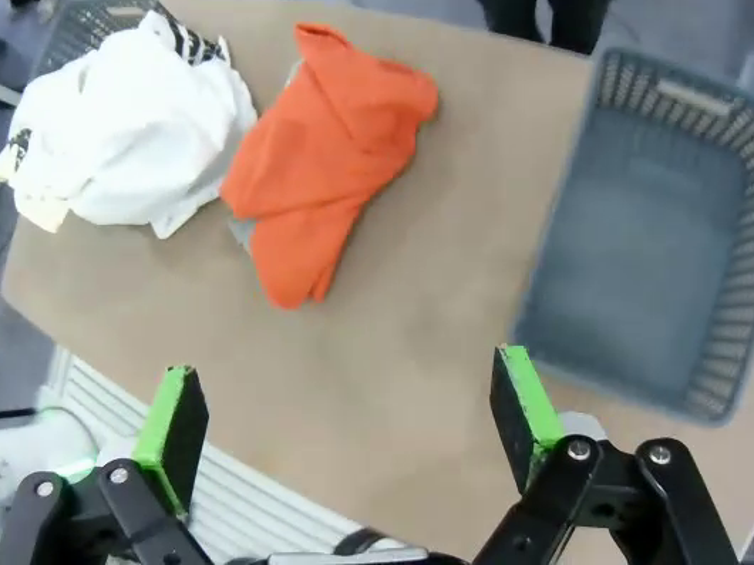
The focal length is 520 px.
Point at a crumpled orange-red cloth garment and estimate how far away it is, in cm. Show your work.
Location: (326, 151)
Opposite edges: (262, 285), (372, 56)
Size in pixels = √((372 − 262)² + (285 − 56)²) = 254 px
Real size ≈ 27.8 cm
Distance = focal length × real size ÷ size in pixels = 520 × 27.8 ÷ 254 = 56.9 cm
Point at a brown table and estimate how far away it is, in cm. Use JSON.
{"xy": [455, 352], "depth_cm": 54.6}
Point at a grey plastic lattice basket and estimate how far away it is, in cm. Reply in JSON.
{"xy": [655, 238], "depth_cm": 50.3}
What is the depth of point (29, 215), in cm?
56.4
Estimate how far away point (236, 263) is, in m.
0.632
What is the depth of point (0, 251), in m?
1.964
